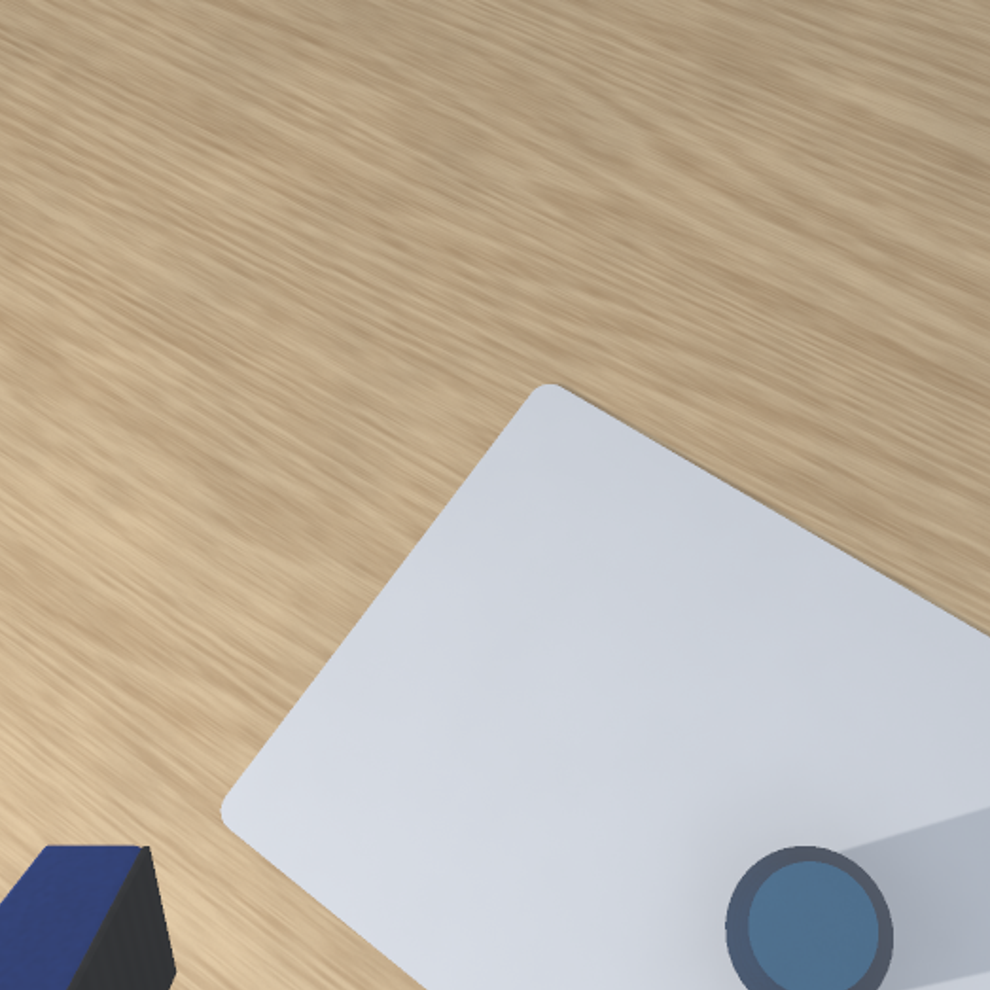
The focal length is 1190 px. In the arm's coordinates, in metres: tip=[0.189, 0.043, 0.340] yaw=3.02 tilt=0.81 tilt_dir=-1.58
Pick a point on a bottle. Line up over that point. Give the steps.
Bottle: at (809, 934)
Going straight down, the gripper lands at: (724, 947)
Gap right in the image ≈ 0.023 m
Gap up in the image ≈ 0.002 m
Image right, in the arm's axes = (cos(yaw), sin(yaw)) = (cos(3.02), sin(3.02)) = (-0.993, 0.121)
Image up, in the arm's axes = (-sin(yaw), cos(yaw)) = (-0.121, -0.993)
Move = gap right · image right + gap up · image up = 0.023 · (-0.993, 0.121) + 0.002 · (-0.121, -0.993) = (-0.023, 0.001) m
Goal = tip + move = (0.189, 0.043) + (-0.023, 0.001) = (0.166, 0.044) m
Distance to move = √((-0.023)² + 0.001²) = 0.023 m
Lined up before moving (within 0.02 m)? 0.023 ≥ 0.02, so no
